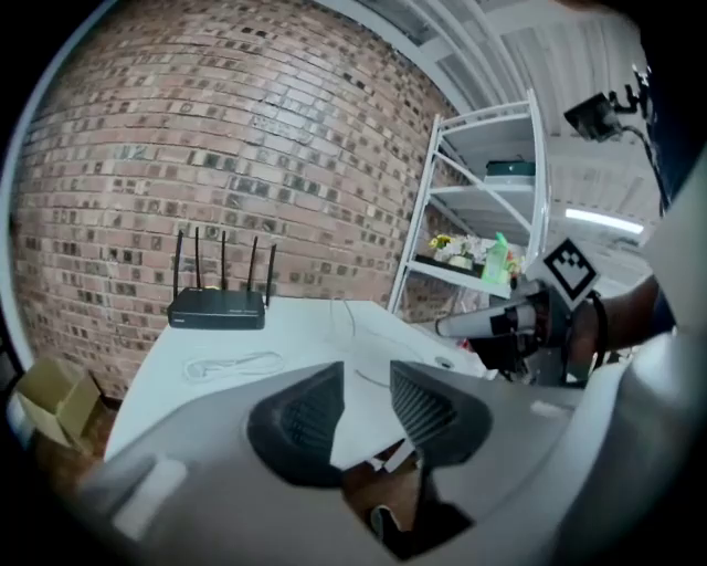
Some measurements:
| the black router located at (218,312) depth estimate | 324 mm |
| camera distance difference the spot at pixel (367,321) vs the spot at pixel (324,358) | 266 mm |
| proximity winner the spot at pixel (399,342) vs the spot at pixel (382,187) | the spot at pixel (399,342) |
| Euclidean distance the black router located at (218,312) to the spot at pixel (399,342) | 521 mm |
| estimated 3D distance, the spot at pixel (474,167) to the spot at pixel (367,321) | 1286 mm |
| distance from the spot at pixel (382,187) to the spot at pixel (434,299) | 916 mm |
